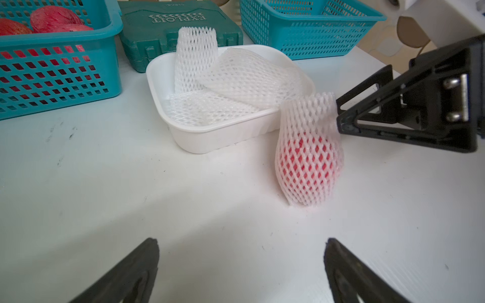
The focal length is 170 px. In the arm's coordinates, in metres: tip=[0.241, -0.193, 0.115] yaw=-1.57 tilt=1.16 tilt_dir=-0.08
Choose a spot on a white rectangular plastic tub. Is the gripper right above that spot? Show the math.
White rectangular plastic tub: pixel (199, 139)
Spot straight below the gripper: (225, 269)
Offset right in the picture ~ -0.044 m
Offset up in the picture ~ 0.128 m
Picture right, in the arm's axes = (cos(yaw), sin(yaw)) = (cos(-1.57), sin(-1.57)) = (0.001, -1.000)
Picture up, in the arm's axes = (-sin(yaw), cos(yaw)) = (1.000, 0.001)
Move = offset right * picture right + offset up * picture up = -0.044 * (0.001, -1.000) + 0.128 * (1.000, 0.001) = (0.128, 0.044) m
New position = tip + move = (0.241, -0.193) + (0.128, 0.044) = (0.369, -0.149) m
Distance to move = sqrt(0.128**2 + 0.044**2) = 0.135 m
Lined up (within 0.02 m)? 0.135 >= 0.02, so no
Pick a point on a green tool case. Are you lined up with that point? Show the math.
Green tool case: pixel (154, 21)
Spot straight below the gripper: (225, 269)
Offset right in the picture ~ -0.173 m
Offset up in the picture ~ 0.387 m
Picture right, in the arm's axes = (cos(yaw), sin(yaw)) = (cos(-1.57), sin(-1.57)) = (0.001, -1.000)
Picture up, in the arm's axes = (-sin(yaw), cos(yaw)) = (1.000, 0.001)
Move = offset right * picture right + offset up * picture up = -0.173 * (0.001, -1.000) + 0.387 * (1.000, 0.001) = (0.387, 0.173) m
New position = tip + move = (0.241, -0.193) + (0.387, 0.173) = (0.628, -0.020) m
Distance to move = sqrt(0.387**2 + 0.173**2) = 0.424 m
Lined up (within 0.02 m)? 0.424 >= 0.02, so no
